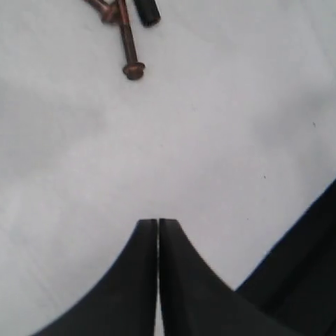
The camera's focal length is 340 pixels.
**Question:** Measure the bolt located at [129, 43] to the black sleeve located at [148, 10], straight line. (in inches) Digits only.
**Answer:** 1.6

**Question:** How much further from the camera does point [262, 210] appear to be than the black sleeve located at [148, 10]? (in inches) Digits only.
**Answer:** 2.3

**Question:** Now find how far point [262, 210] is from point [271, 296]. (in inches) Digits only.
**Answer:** 3.4

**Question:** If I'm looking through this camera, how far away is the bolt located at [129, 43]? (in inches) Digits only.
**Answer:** 11.7

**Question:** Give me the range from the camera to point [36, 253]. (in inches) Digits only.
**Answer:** 10.4

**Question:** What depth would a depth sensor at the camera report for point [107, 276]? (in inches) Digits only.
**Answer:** 3.2

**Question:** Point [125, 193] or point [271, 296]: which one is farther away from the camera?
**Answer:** point [271, 296]

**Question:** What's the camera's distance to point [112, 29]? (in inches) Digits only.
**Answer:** 12.2

